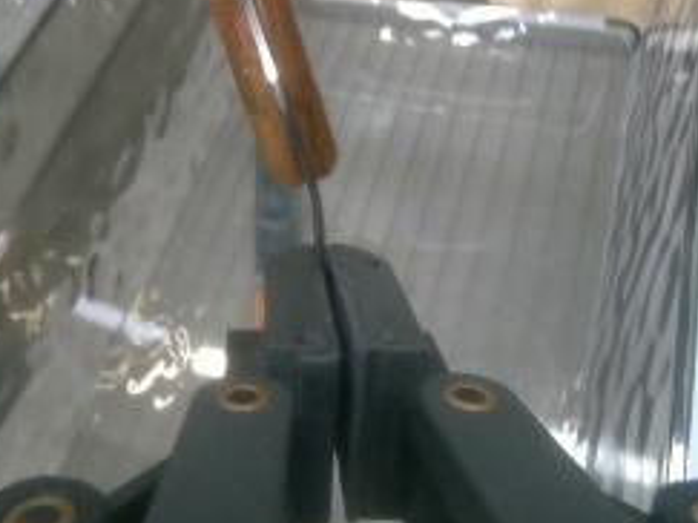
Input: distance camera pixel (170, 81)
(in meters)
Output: 0.207
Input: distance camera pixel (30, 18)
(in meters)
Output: 0.293
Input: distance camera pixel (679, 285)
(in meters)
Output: 0.132
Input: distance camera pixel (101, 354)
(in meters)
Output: 0.202
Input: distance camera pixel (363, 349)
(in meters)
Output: 0.077
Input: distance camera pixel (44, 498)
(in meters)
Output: 0.054
